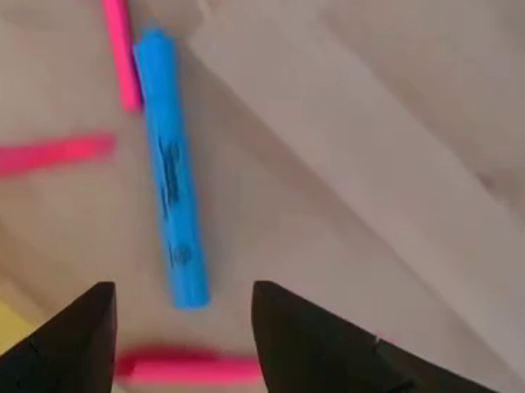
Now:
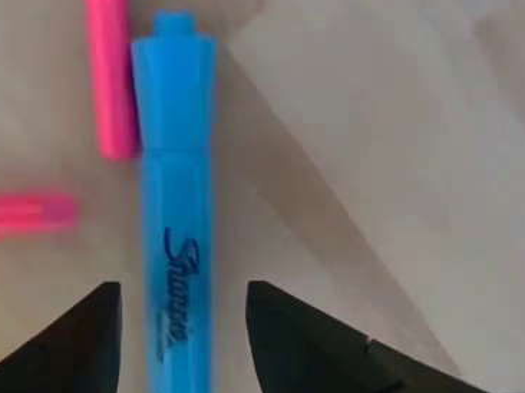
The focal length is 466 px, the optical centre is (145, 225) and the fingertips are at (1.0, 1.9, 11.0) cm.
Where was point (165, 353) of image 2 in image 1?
[168, 213]
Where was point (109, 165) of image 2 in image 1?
[129, 116]
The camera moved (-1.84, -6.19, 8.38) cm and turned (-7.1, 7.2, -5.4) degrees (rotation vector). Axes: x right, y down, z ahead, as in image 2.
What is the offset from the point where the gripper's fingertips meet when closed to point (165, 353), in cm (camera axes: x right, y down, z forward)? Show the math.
Same point in image 1: (168, 213)
Lens distortion: small
With the camera's turn undone = (168, 213) rotated by (7.1, -7.2, 5.4) degrees = (113, 154)
Parallax in y = 154 - 353 = -199 px
Pixels from centre = 154 - 225 = -71 px
Depth = (focal length · move down - pixels from centre · move ahead) / parallax = (466 · (-6.19) - (-71) · 8.38) / (-199) = (-2884.54 - (-594.98)) / (-199) = -2289.56 / (-199) = 11.5 cm
Right of the camera = (x - centre x) · depth / focal length = (165 - 145) · 11.5 / 466 = 0.5 cm
Down from the camera = (y - centre y) · depth / focal length = (353 - 225) · 11.5 / 466 = 3.2 cm
From the fingertips = (right, down, depth) - fingertips = (0.5, 3.2, 11.5) - (1.0, 1.9, 11.0) = (-0.5, 1.3, 0.5) cm
If I closed now, would that point be between the fingertips? maybe
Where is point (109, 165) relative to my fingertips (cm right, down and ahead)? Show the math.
Same point in image 1: (129, 116)
Lens distortion: small
With the camera's turn undone = (129, 116) rotated by (7.1, -7.2, 5.4) degrees = (82, 47)
Parallax in y = 47 - 165 = -118 px
Pixels from centre = 47 - 225 = -178 px
Depth = (focal length · move down - pixels from centre · move ahead) / parallax = (466 · (-6.19) - (-178) · 8.38) / (-118) = (-2884.54 - (-1491.64)) / (-118) = -1392.9 / (-118) = 11.8 cm
Right of the camera = (x - centre x) · depth / focal length = (109 - 145) · 11.8 / 466 = -0.9 cm
Down from the camera = (y - centre y) · depth / focal length = (165 - 225) · 11.8 / 466 = -1.5 cm
From the fingertips = (right, down, depth) - fingertips = (-0.9, -1.5, 11.8) - (1.0, 1.9, 11.0) = (-1.9, -3.4, 0.8) cm
If I closed now, would that point be between the fingertips? no
